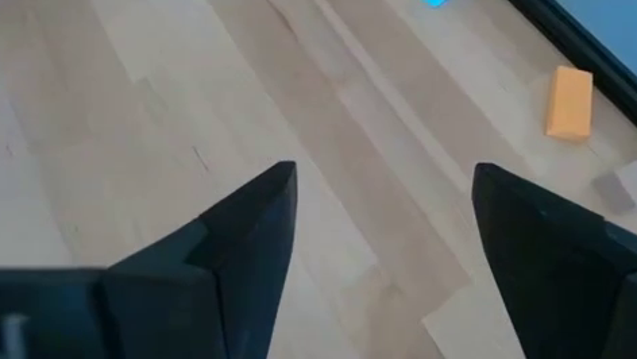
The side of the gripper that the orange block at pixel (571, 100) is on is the right.
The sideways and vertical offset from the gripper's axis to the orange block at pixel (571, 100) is 17.8 cm right and 5.7 cm down.
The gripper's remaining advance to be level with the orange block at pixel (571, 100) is 24.8 cm.
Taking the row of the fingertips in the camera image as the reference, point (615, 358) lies below it.
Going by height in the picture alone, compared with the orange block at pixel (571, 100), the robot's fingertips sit lower.
